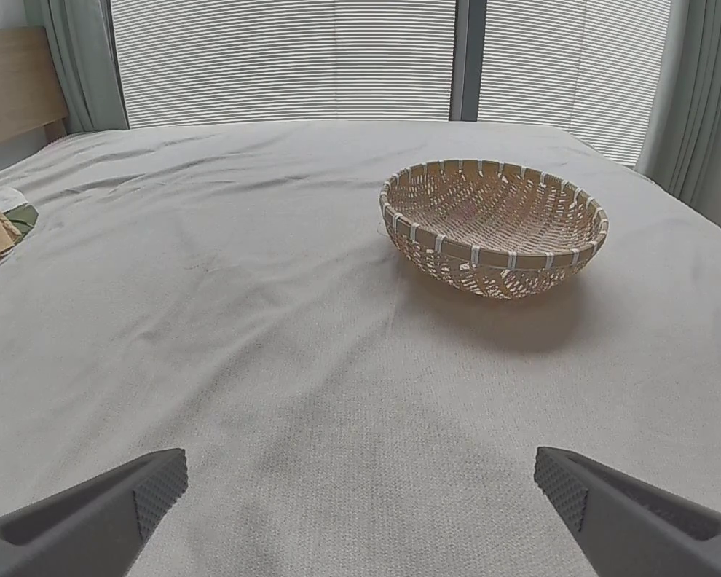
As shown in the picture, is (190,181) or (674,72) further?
(674,72)

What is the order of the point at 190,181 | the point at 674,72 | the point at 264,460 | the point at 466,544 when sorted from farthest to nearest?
the point at 674,72, the point at 190,181, the point at 264,460, the point at 466,544

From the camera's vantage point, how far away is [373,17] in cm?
118.7

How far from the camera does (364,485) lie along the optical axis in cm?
23.0

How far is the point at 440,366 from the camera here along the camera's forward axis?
0.31 meters

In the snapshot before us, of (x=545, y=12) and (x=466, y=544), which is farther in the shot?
(x=545, y=12)

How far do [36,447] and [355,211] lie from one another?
0.50 m

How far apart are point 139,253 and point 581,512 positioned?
55.8 cm

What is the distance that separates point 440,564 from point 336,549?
60mm

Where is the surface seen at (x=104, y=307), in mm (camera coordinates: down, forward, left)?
(25, 389, 300)

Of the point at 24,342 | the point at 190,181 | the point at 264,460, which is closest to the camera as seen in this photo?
the point at 264,460

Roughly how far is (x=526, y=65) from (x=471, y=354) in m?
1.34

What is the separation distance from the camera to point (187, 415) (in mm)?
274

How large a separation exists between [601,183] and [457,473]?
763mm

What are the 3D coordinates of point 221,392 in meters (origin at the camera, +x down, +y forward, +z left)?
(0.086, 0.295, 0.114)

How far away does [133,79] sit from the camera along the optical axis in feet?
4.17

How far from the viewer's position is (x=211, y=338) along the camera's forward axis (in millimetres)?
348

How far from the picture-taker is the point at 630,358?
311mm

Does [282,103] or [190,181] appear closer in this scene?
[190,181]

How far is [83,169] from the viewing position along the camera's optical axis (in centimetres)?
84.2

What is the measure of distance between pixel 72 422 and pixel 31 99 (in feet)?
4.86

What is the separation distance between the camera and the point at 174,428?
0.26m

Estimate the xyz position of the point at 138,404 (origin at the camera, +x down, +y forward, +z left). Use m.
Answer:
(0.099, 0.281, 0.185)
